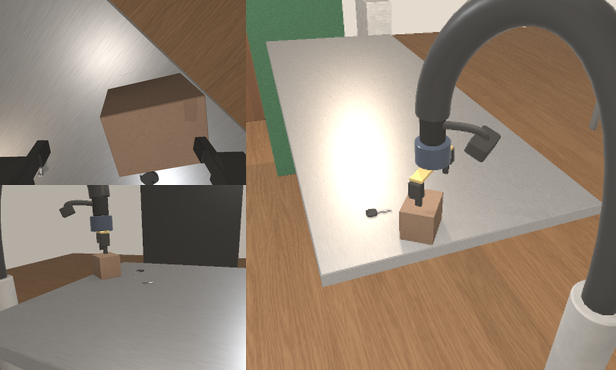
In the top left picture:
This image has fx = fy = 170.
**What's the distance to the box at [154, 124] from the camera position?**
13.9 cm

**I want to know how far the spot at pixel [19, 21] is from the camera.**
17.6 cm

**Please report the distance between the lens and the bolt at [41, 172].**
24.0 cm

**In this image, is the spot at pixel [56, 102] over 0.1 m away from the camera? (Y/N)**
Y

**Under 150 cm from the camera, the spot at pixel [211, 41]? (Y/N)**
Y

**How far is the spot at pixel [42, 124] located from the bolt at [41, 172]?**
7.4 cm

